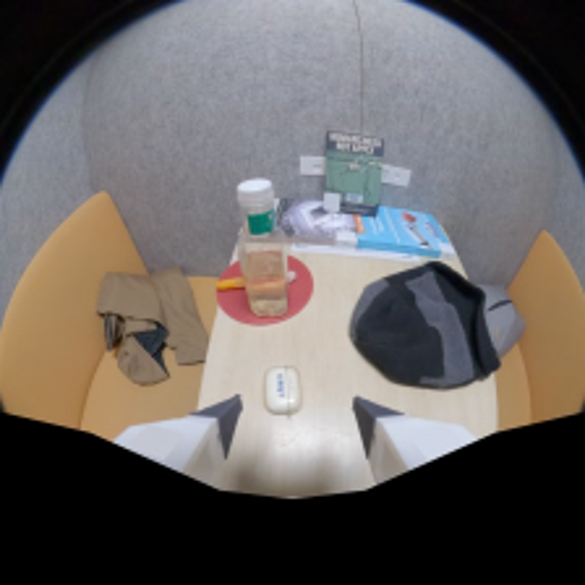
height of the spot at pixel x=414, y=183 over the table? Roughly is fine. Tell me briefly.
The spot at pixel x=414, y=183 is 4 inches above the table.
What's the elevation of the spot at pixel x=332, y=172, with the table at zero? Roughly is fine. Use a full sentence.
Relative to the table, the height of the spot at pixel x=332, y=172 is 5 inches.
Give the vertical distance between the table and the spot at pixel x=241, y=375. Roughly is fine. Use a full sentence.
Measured up from the table, the spot at pixel x=241, y=375 is at 0 inches.
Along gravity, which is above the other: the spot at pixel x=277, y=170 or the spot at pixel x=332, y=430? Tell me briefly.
The one that's higher is the spot at pixel x=277, y=170.
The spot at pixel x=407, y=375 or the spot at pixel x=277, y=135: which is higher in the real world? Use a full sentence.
Of the spot at pixel x=407, y=375 and the spot at pixel x=277, y=135, the spot at pixel x=277, y=135 is higher.
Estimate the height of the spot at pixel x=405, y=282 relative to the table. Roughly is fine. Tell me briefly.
The spot at pixel x=405, y=282 is 1 inch above the table.
